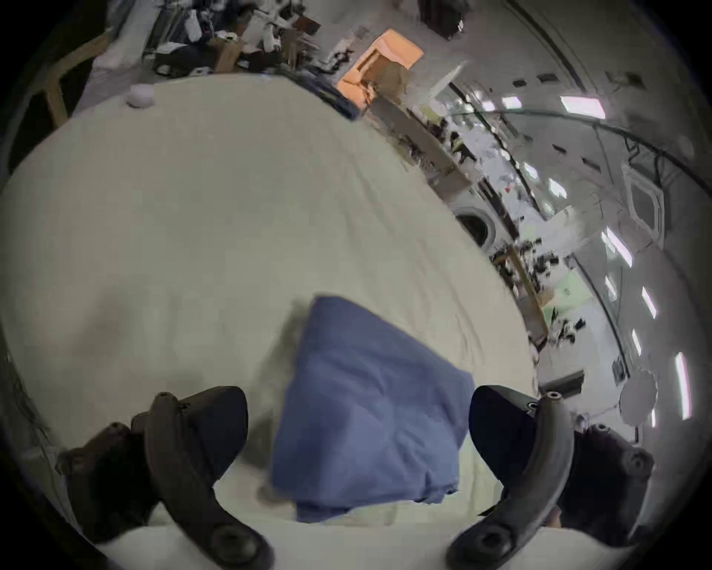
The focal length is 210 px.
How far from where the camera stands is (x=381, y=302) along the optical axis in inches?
10.35

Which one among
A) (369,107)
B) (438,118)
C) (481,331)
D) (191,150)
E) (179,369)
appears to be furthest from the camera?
(438,118)

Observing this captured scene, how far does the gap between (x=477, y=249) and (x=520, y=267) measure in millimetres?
852

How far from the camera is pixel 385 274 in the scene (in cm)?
29.6

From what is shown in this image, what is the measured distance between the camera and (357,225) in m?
0.303

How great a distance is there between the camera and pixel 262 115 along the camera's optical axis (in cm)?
27.9

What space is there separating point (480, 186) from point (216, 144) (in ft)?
4.828

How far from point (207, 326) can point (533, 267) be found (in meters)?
5.178

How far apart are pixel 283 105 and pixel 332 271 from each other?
1.438 ft

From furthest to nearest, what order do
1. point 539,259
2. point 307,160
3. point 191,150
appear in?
point 539,259
point 307,160
point 191,150

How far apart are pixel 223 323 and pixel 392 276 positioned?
0.231 metres

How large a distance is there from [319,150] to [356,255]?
23.3 cm

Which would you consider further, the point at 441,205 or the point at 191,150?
the point at 441,205

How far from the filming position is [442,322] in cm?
35.2

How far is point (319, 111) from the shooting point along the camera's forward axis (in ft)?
1.496

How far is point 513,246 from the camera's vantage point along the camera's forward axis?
134.8 centimetres

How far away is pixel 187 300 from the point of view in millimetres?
119

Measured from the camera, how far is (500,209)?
120.6cm

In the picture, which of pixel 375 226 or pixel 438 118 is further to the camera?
pixel 438 118

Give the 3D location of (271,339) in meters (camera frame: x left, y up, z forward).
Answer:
(0.067, -0.042, 0.154)

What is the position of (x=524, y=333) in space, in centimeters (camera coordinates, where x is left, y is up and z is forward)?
(-109.4, -31.0, 107.2)

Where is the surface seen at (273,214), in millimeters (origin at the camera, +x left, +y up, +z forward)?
(89, 76, 208)

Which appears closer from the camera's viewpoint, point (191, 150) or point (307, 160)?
point (191, 150)
